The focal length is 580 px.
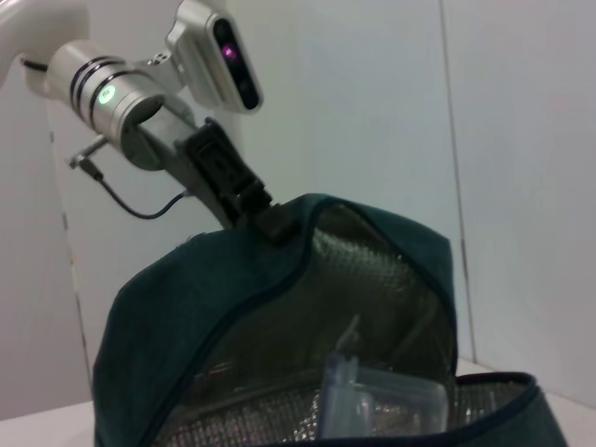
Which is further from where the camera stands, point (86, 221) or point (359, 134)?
point (86, 221)

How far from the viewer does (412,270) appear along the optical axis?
1.054 feet

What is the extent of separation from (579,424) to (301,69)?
603 millimetres

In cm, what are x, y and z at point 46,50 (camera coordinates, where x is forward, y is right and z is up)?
(46.4, -19.7, 13.6)

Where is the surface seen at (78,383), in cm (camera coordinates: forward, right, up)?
(139.0, -51.8, -37.7)

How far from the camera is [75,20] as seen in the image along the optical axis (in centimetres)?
47.0

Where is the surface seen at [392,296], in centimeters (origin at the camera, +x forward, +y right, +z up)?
(32.9, 5.3, -4.2)

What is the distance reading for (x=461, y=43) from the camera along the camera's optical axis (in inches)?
22.69

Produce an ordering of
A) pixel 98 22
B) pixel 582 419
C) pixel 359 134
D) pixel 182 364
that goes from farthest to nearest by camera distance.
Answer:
pixel 98 22
pixel 359 134
pixel 582 419
pixel 182 364

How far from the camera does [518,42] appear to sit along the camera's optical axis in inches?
20.30

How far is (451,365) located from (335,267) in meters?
0.090

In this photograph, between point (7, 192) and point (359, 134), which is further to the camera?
point (7, 192)

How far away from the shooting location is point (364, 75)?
2.400 feet

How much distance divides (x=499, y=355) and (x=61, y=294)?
1.077m

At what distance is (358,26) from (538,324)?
0.413m

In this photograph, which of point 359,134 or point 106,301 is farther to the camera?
point 106,301

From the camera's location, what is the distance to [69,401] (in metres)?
1.382

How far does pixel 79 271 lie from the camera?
138.0cm

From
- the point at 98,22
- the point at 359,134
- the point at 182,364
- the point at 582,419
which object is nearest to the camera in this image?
the point at 182,364

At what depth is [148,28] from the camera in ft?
3.961

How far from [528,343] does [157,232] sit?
3.160 ft

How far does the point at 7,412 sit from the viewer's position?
1.326 metres

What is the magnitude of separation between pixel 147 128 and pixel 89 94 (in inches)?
2.79
